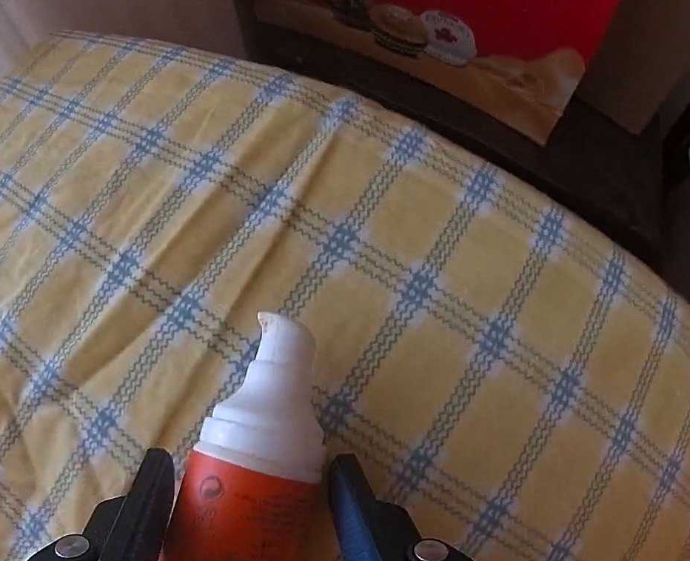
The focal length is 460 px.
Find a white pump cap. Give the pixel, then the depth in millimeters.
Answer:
[267,410], 100 millimeters

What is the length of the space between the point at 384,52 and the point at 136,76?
28.1cm

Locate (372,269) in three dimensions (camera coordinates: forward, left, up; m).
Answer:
(0.144, -0.009, 0.004)

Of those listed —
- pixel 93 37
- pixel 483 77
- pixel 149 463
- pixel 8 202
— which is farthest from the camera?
pixel 483 77

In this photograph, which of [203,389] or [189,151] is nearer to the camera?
[203,389]

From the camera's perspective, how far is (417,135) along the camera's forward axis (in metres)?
0.163

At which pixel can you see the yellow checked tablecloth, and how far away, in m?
(129, 267), 0.141 m

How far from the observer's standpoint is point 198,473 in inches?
3.70

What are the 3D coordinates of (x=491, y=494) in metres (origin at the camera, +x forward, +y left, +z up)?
(0.121, -0.046, -0.061)

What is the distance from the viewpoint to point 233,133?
0.527 ft

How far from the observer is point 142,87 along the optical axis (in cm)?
17.4

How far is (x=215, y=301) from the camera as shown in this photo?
13.8cm

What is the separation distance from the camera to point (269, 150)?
6.21 inches

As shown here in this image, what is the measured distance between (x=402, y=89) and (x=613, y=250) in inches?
11.97

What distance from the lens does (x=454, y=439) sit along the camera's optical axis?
4.97 inches

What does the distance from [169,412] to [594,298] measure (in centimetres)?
14.6

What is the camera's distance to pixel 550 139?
1.280ft

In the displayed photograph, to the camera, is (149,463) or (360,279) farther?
(360,279)

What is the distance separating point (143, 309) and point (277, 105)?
91 mm
